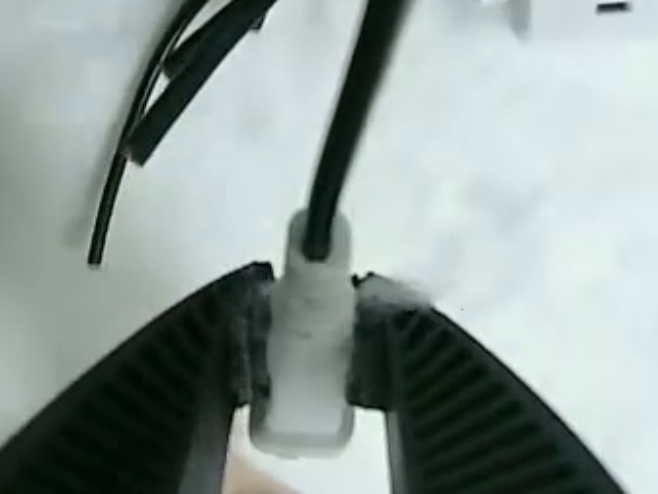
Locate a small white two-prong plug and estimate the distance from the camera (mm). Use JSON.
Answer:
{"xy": [305, 371], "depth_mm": 125}

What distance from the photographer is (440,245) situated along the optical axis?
219 millimetres

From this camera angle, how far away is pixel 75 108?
0.20 m

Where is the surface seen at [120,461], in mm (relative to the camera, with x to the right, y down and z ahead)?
(-22, 23, 96)

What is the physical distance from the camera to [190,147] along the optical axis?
0.21 m

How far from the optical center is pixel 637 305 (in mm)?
227

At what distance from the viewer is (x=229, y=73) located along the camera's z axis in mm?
200

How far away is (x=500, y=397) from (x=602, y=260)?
12.4 cm

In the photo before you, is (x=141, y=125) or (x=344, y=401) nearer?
(x=344, y=401)

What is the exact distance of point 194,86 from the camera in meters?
0.19

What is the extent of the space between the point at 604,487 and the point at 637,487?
17.7 centimetres

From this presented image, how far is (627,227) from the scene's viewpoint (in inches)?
8.52

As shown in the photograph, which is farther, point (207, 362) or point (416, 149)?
point (416, 149)

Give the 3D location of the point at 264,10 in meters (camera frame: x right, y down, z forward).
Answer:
(-0.014, -0.050, 0.184)

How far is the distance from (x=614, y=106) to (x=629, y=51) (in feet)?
0.04

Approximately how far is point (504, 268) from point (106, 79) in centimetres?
10.6

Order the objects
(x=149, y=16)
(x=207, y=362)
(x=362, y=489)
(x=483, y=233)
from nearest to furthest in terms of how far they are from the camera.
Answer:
(x=207, y=362) < (x=149, y=16) < (x=483, y=233) < (x=362, y=489)

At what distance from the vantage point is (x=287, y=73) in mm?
199

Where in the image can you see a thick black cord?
[387, 10]
